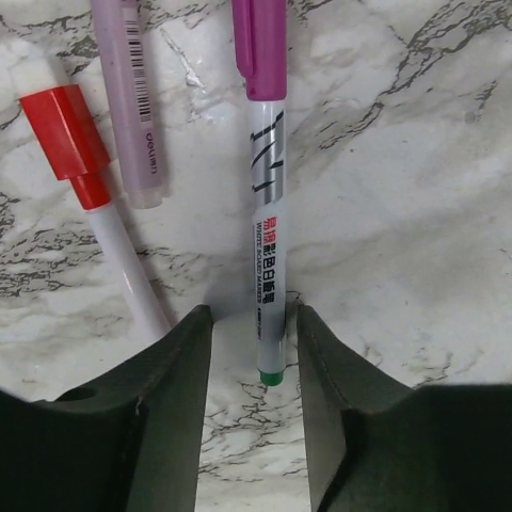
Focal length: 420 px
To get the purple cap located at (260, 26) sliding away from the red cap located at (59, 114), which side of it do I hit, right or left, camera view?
left
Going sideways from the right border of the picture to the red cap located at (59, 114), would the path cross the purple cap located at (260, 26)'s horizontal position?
yes
